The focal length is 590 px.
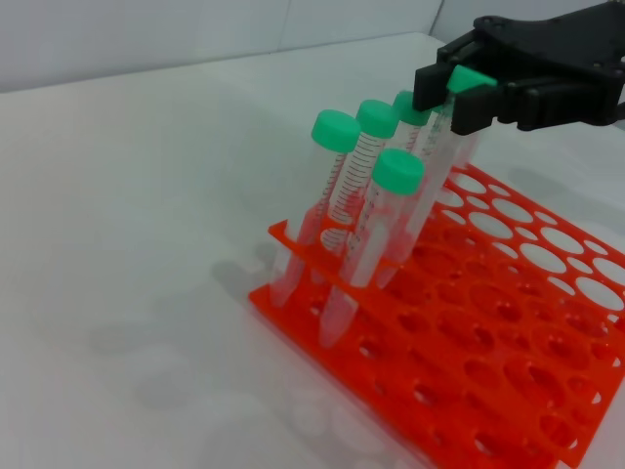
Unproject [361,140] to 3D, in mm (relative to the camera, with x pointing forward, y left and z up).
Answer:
(287, -27, 47)

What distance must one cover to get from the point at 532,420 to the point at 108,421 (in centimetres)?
17.2

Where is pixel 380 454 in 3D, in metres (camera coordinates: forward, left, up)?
(0.271, -0.034, -0.098)

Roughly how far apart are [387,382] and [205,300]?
0.10 metres

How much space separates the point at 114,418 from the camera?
24.6 cm

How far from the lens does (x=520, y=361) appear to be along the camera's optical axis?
283 mm

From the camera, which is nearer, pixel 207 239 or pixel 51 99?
pixel 207 239

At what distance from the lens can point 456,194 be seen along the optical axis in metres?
0.41

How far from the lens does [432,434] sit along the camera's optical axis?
27.8 centimetres

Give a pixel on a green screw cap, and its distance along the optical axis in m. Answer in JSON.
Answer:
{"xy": [471, 79], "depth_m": 0.264}

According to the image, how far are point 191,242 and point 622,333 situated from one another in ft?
0.80

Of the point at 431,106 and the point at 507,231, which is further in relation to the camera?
the point at 507,231

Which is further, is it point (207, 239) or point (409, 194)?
point (207, 239)

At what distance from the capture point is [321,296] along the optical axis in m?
0.33

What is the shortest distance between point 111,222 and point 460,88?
205 mm

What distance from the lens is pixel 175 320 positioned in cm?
29.9

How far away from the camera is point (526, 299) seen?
0.32 m

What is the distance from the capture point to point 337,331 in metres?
0.28
